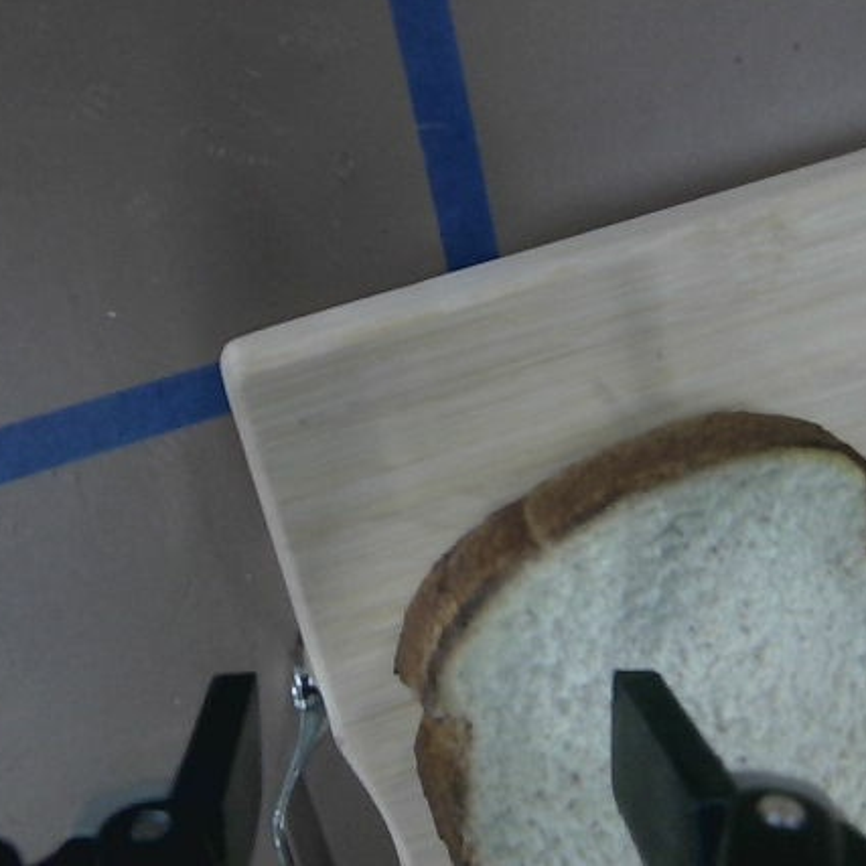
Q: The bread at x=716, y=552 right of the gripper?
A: Yes
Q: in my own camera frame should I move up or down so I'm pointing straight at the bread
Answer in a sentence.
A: Move up in the image.
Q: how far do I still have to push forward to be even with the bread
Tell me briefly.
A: Roughly 1.3 centimetres ahead of the tips.
